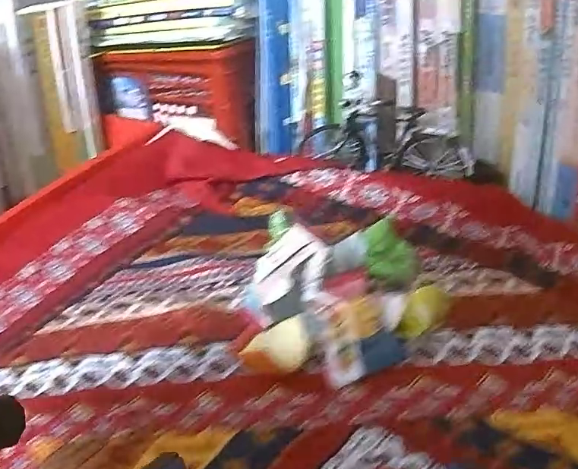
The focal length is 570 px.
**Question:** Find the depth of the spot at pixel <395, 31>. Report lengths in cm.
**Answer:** It's 50.4 centimetres away.

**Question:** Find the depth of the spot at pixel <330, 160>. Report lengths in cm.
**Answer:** It's 57.0 centimetres away.

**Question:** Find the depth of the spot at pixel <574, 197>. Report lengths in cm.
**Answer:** It's 47.7 centimetres away.

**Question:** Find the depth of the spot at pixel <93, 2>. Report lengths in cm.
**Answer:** It's 64.5 centimetres away.

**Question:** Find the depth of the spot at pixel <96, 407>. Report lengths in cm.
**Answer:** It's 34.3 centimetres away.

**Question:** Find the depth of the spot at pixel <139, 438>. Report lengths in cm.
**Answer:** It's 32.0 centimetres away.

